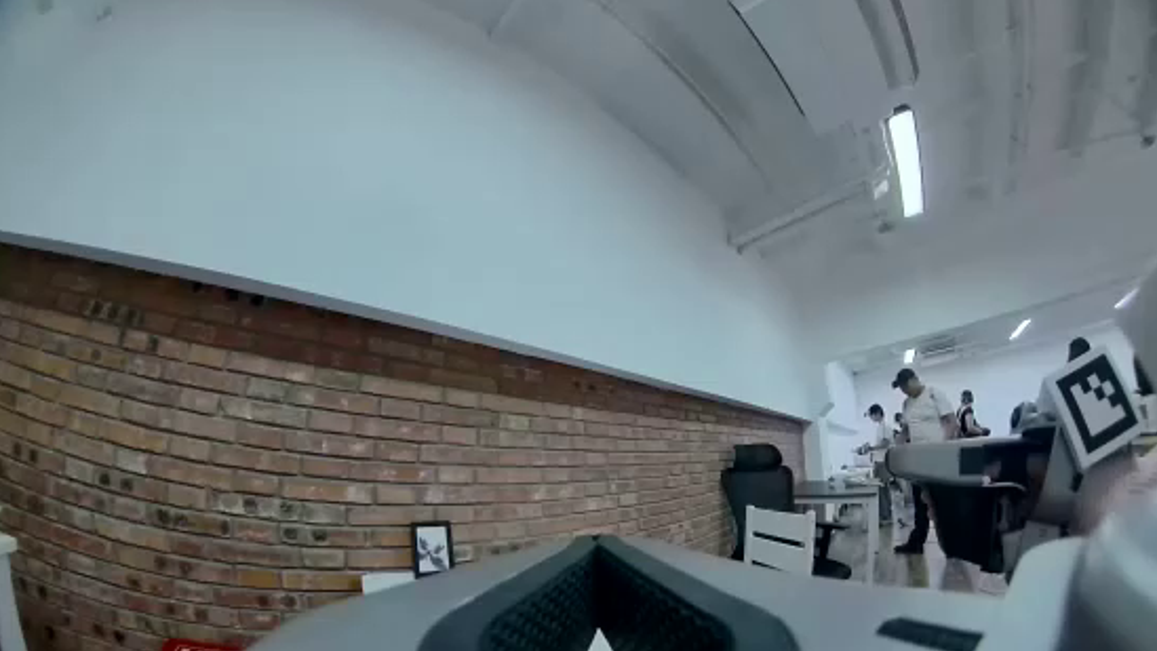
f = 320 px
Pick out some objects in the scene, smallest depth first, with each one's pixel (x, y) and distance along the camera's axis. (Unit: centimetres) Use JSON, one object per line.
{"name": "framed plant picture", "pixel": [433, 542], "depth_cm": 75.5}
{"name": "white chair", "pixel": [778, 540], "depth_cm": 132.1}
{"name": "black office chair", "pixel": [757, 477], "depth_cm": 173.8}
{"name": "white table", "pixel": [839, 491], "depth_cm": 194.1}

